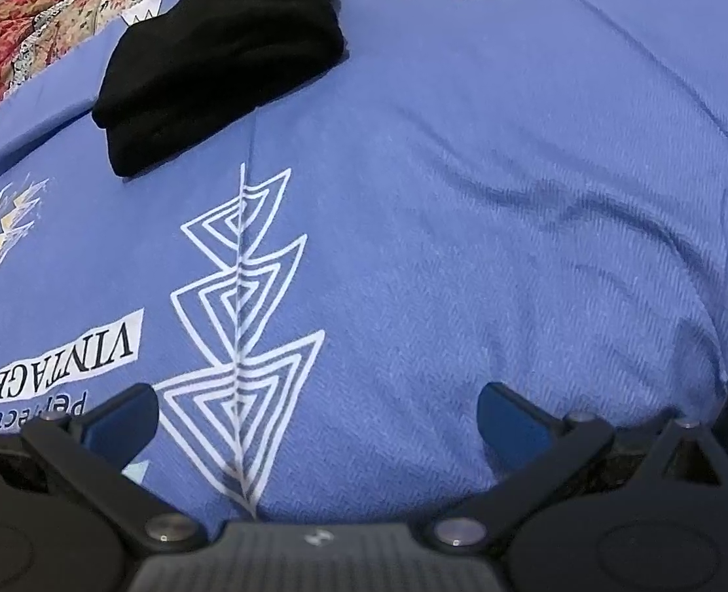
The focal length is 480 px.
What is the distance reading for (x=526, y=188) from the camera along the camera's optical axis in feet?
0.641

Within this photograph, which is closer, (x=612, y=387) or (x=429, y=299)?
(x=612, y=387)

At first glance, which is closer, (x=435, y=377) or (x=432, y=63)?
(x=435, y=377)

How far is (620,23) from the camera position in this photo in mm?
231

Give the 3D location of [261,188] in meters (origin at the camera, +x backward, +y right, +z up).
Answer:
(-0.278, -0.060, 0.063)

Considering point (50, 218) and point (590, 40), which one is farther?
point (50, 218)

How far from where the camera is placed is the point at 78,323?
0.283m

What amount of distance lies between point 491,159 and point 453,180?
0.067 ft

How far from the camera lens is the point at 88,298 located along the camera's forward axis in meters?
0.295

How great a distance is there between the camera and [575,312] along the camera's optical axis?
0.533 ft

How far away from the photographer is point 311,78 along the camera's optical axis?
33.2 centimetres

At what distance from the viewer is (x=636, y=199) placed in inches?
6.55

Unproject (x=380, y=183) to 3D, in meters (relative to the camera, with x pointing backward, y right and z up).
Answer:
(-0.236, 0.008, 0.055)

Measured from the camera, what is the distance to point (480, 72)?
256 mm

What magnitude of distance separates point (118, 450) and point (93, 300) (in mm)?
226

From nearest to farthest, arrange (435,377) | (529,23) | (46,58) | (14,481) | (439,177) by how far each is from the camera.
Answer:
(14,481) < (435,377) < (439,177) < (529,23) < (46,58)

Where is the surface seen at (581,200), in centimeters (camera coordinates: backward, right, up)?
(-17.9, 8.7, 3.7)

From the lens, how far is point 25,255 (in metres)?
0.376

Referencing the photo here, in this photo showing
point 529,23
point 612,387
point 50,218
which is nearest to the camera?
point 612,387

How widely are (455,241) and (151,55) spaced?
29.6 cm

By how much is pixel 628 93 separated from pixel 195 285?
24.7 centimetres

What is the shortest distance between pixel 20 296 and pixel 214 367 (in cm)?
25.4

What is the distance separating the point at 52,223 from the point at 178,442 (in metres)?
0.314
